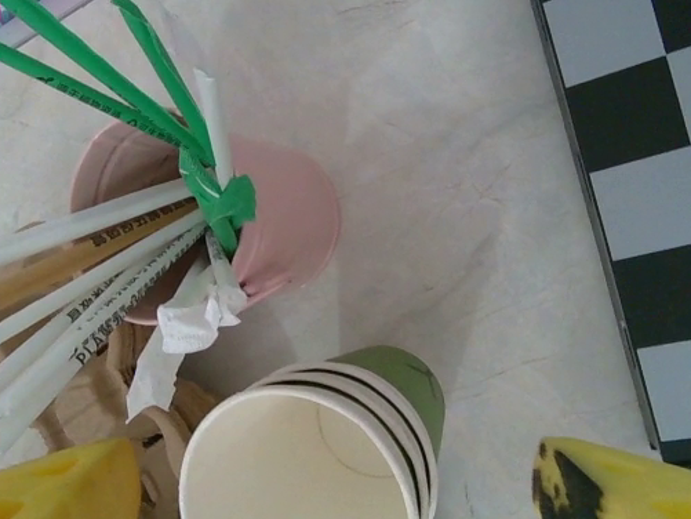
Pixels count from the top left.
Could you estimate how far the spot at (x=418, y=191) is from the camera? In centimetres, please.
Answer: 30.8 cm, roughly.
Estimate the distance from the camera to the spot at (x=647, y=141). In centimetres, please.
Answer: I'd say 23.5 cm.
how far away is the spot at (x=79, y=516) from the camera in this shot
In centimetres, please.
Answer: I'd estimate 7.2 cm.
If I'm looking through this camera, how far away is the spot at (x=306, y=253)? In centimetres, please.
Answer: The spot at (x=306, y=253) sits about 28.7 cm away.
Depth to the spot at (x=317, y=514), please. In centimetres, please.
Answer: Its depth is about 24.6 cm.
